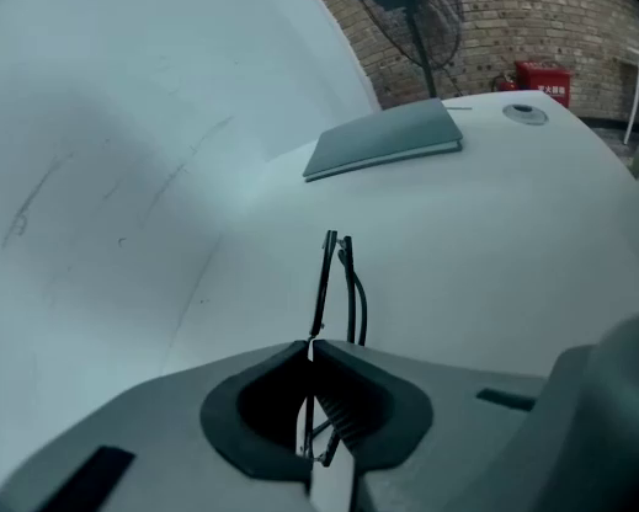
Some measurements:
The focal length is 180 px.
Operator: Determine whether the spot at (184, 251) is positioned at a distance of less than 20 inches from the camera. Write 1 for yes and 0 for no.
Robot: 1
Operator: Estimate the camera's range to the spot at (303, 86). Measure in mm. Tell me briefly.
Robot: The z-distance from the camera to the spot at (303, 86) is 613 millimeters.
